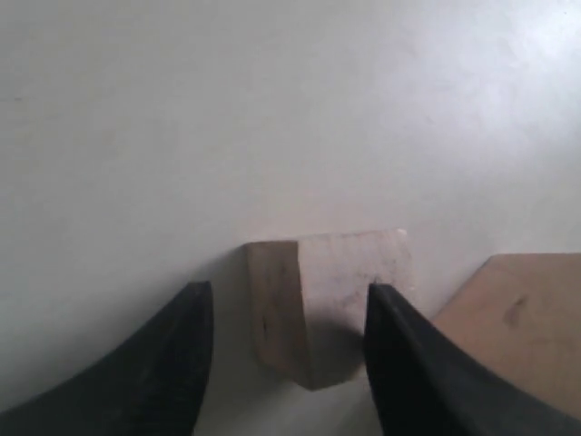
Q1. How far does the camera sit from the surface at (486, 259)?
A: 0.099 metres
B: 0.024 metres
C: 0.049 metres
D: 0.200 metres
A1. D

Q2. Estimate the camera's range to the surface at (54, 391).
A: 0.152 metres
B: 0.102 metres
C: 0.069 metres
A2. C

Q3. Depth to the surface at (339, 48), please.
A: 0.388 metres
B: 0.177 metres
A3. B

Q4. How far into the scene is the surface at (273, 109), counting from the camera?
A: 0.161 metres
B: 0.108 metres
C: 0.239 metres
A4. A

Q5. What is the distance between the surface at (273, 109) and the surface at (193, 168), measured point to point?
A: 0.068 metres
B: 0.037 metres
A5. B

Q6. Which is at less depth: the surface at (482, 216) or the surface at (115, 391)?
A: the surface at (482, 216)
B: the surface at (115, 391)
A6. B

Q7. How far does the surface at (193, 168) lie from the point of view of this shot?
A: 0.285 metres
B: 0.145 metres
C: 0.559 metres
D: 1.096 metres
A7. B

